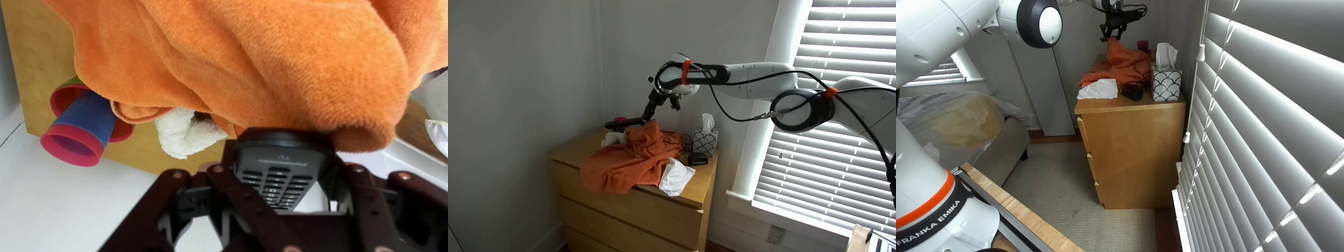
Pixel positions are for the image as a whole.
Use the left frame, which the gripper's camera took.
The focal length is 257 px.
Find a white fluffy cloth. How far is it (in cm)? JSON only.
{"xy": [187, 134], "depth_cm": 37.1}
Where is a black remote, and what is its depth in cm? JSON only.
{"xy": [276, 157], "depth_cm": 13.1}
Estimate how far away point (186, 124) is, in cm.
35.9
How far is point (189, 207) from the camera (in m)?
0.12
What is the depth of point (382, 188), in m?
0.12
